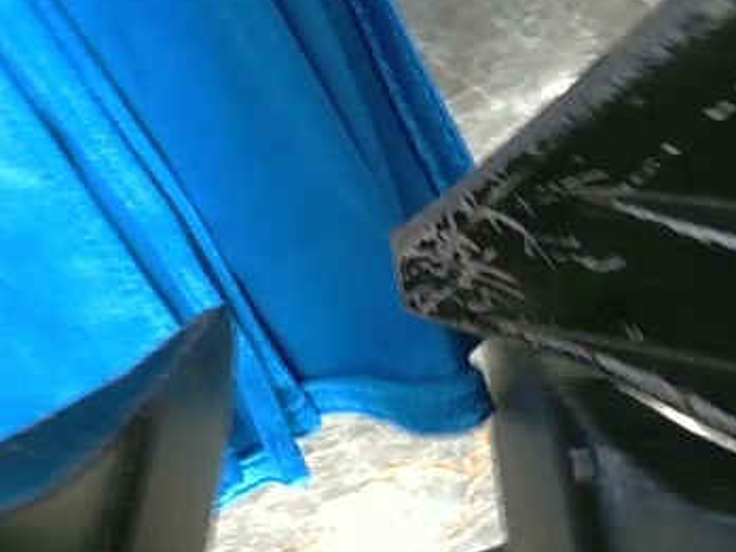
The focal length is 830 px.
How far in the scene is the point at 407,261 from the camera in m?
0.113

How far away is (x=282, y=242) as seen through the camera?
179 millimetres

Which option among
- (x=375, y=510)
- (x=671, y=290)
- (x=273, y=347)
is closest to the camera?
(x=671, y=290)

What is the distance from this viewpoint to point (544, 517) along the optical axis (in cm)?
9.7

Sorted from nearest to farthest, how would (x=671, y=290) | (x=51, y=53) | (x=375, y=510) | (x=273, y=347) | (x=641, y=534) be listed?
(x=641, y=534), (x=671, y=290), (x=51, y=53), (x=273, y=347), (x=375, y=510)

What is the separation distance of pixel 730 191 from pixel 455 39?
0.331 feet

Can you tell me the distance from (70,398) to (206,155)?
6.6 centimetres

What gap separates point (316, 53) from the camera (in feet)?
0.540

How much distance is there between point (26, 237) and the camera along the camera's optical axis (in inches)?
7.15

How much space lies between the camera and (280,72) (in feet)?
0.538

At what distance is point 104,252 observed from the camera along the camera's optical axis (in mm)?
183

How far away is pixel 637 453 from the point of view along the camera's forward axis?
86 millimetres

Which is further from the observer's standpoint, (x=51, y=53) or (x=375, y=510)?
(x=375, y=510)

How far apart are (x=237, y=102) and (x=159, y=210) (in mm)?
30

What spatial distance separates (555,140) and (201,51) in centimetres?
9.6

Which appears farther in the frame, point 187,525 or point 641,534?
point 187,525

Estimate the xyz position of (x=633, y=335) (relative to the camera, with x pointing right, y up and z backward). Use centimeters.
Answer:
(3.2, -0.7, -10.1)

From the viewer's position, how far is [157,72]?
166 mm

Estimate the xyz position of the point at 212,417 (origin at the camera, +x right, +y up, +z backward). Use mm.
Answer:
(-22, -20, -119)

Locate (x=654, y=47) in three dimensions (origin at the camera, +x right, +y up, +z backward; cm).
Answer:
(2.7, 2.2, -7.7)

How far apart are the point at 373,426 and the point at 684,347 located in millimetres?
122

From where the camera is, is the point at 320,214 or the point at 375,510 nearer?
the point at 320,214

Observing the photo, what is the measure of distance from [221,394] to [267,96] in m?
0.068
